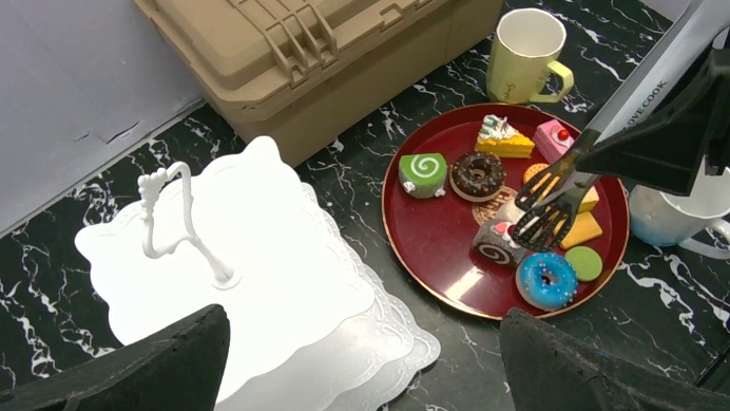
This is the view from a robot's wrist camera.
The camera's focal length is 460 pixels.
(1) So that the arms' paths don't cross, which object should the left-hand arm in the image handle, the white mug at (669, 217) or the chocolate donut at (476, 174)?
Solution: the chocolate donut
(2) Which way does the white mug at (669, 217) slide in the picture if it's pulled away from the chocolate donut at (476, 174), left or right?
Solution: right
